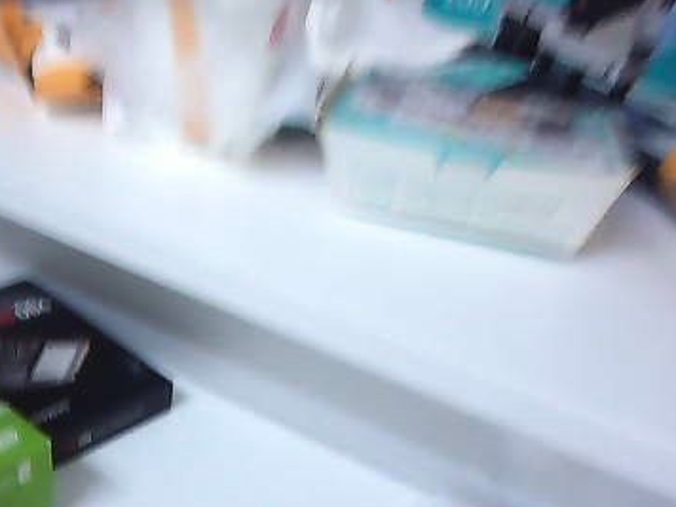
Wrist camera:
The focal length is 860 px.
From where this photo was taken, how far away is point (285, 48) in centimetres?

approx. 38.8 centimetres

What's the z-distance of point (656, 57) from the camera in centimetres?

approx. 67.5 centimetres

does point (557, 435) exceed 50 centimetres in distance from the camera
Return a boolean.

false

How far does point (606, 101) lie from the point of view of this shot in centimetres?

approx. 53.0 centimetres

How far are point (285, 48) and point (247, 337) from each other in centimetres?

approx. 16.5 centimetres

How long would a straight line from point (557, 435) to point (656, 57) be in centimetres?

approx. 46.7 centimetres

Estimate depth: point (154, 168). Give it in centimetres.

approx. 39.5 centimetres

